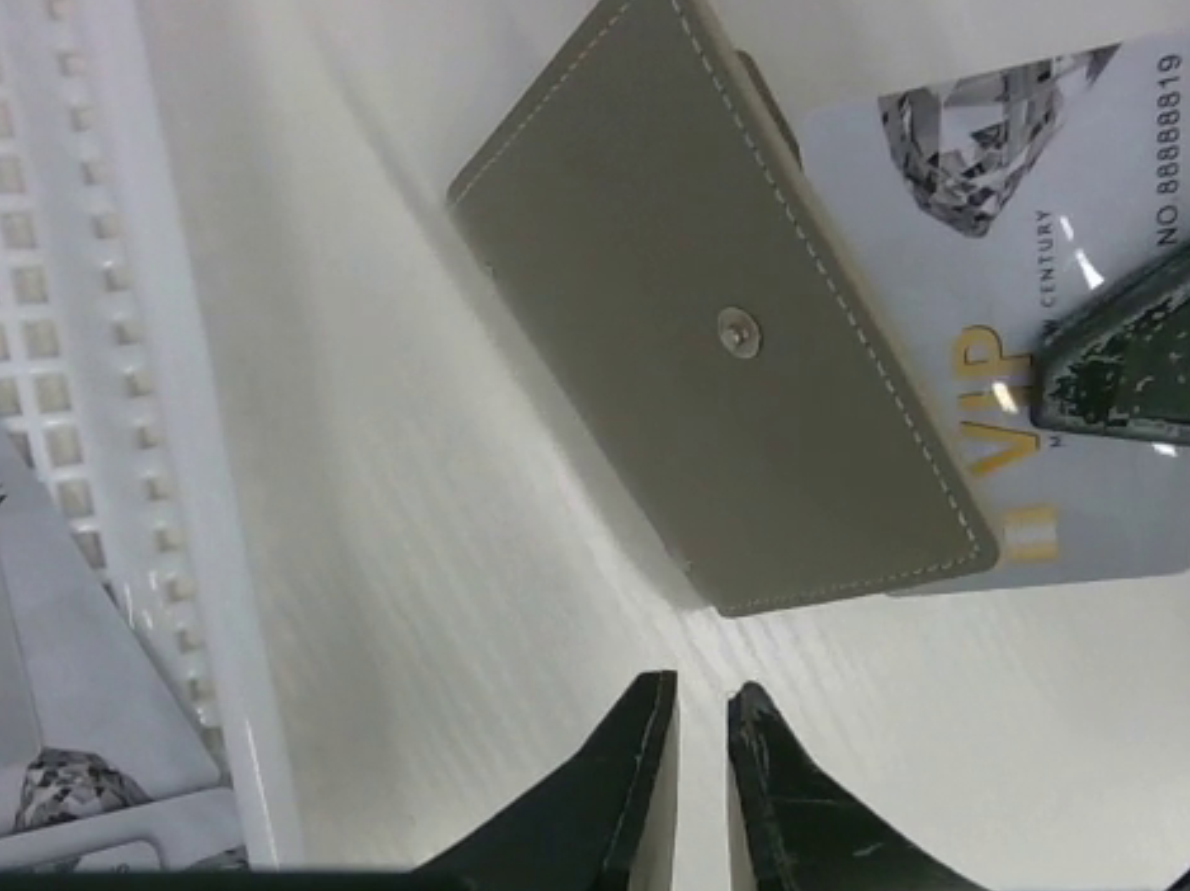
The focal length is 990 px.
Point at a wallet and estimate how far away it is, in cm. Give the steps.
Location: (640, 217)
Edge pixels: (551, 61), (881, 590)
Span in the image = sqrt((881 - 551)^2 + (590 - 61)^2) = 623 px
True span: about 10.3 cm
Depth = focal length * true span / span in the image = 990 * 10.3 / 623 = 16.4 cm
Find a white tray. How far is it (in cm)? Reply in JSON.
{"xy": [21, 191], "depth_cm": 17.5}
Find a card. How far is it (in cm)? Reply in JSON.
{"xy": [995, 196], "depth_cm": 13.9}
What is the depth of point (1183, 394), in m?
0.144
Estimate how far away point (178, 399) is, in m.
0.152
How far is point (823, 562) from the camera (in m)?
0.187
